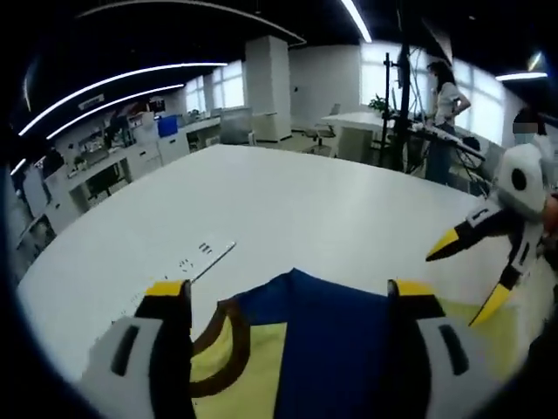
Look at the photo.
Measured from the camera, the point at x=201, y=106 is 529.6cm away.
The real-world distance between the point at x=199, y=195 and the point at x=370, y=190 is approximately 40.4cm.
By my estimate, the point at x=370, y=190 is 39.2cm from the camera.
Measured point to point, the point at x=285, y=140 and the point at x=161, y=261 are 433.1cm apart.
As the crow flies, the point at x=368, y=326 to the point at x=227, y=279 is 17.6cm.
